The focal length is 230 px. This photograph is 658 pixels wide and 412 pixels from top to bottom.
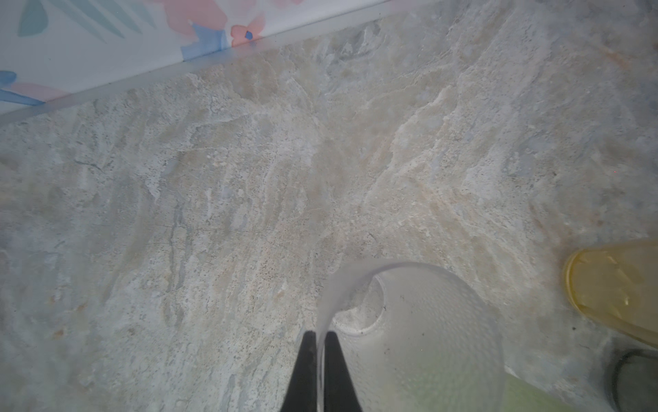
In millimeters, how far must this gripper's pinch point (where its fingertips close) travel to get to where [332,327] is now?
84

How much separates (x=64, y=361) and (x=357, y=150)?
1.004ft

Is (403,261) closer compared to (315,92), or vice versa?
(403,261)

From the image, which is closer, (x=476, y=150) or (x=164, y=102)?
(x=476, y=150)

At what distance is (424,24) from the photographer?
0.229m

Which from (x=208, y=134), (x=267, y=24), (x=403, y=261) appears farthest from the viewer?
(x=267, y=24)

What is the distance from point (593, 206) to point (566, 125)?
70 mm

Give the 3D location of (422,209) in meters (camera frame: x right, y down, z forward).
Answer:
(0.086, -0.001, 0.203)

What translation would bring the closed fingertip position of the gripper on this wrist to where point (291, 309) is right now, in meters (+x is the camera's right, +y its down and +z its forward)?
(-0.027, 0.027, 0.101)

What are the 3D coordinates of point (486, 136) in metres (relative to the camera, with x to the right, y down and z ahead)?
(0.147, -0.063, 0.210)

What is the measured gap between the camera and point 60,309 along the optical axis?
0.203 m

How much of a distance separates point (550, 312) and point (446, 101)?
0.187m

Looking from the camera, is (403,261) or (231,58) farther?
(231,58)

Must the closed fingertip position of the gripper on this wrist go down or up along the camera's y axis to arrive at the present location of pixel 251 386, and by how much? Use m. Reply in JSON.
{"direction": "down", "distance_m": 0.082}

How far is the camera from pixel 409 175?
0.208m

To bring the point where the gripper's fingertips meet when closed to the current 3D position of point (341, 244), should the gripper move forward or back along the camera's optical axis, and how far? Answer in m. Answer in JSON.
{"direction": "forward", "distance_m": 0.107}

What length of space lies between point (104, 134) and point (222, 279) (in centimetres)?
18.1

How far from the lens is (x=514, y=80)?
21.6 cm

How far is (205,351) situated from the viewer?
0.193 metres

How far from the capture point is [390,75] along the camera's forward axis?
8.76 inches

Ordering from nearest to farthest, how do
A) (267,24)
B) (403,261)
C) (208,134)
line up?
1. (403,261)
2. (208,134)
3. (267,24)

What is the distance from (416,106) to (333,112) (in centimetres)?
7.7

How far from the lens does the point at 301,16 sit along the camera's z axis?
243 mm

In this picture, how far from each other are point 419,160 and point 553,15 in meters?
0.191

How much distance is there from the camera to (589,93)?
0.693ft

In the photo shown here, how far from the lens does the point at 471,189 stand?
0.667 feet

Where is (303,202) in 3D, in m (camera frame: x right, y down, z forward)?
(-0.019, -0.007, 0.208)
